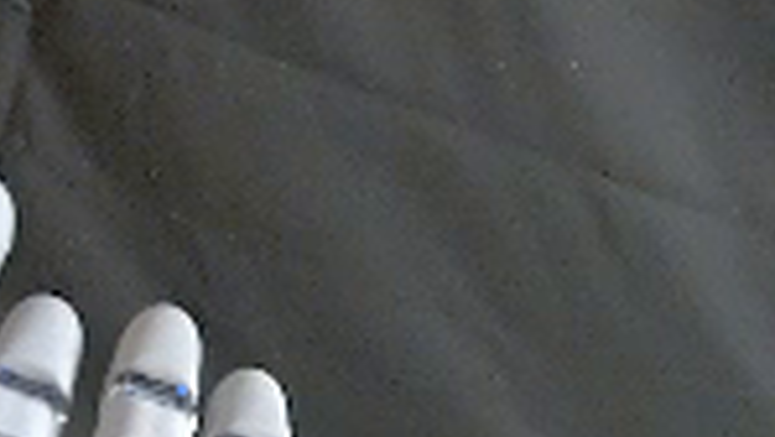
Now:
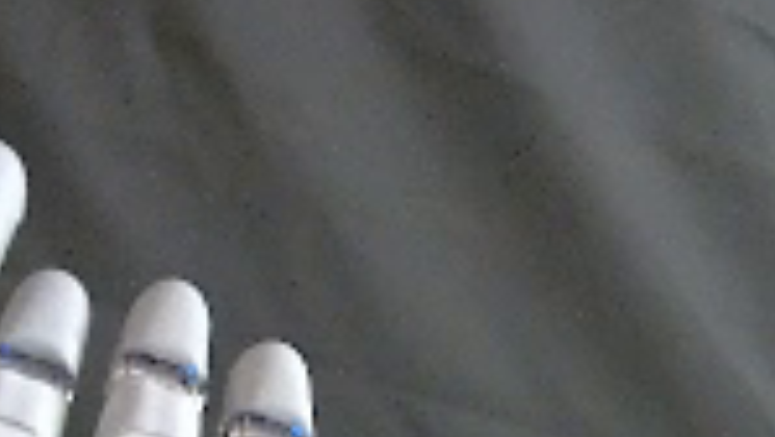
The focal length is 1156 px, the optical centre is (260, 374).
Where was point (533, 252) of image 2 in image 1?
[735, 29]
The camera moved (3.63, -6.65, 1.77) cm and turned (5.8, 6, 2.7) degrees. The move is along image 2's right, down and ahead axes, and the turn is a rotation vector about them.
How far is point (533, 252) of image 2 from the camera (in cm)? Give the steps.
Match in image 1: (735, 29)
Lens distortion: small, but non-square pixels can throw off triangulation
Depth by eye ≈ 80.4 cm
